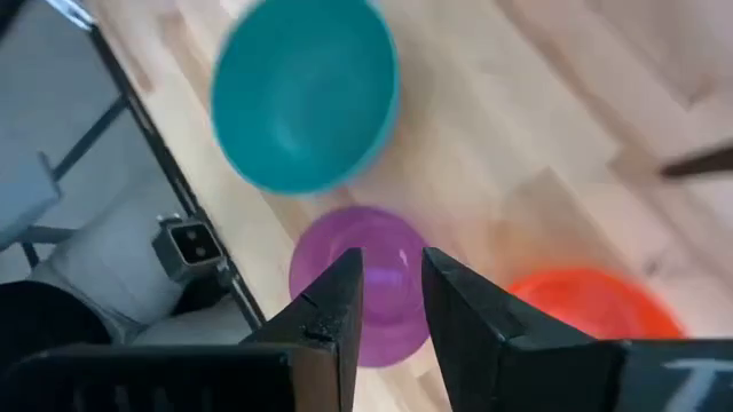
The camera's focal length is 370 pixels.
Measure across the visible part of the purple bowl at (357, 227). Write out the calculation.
Actual size ≈ 11.6 cm
Opposite edges: (312, 224), (427, 338)
Size in the image = sqrt((427 - 312)^2 + (338 - 224)^2) = 162 px
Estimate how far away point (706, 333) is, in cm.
23.6
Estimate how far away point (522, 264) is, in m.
0.27
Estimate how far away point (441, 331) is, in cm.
8.9
